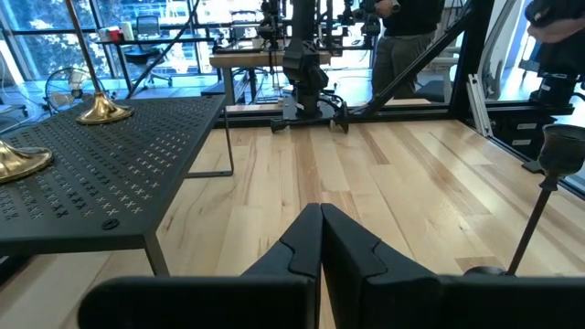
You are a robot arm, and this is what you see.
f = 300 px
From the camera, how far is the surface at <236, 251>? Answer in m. 0.353 metres
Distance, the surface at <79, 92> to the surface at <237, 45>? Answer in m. 2.408 metres
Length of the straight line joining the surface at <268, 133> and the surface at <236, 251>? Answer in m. 0.375 metres
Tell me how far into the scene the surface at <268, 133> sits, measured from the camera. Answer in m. 0.682 metres
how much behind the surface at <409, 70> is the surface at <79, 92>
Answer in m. 2.710 metres
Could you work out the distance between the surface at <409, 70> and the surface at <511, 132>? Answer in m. 0.312 metres
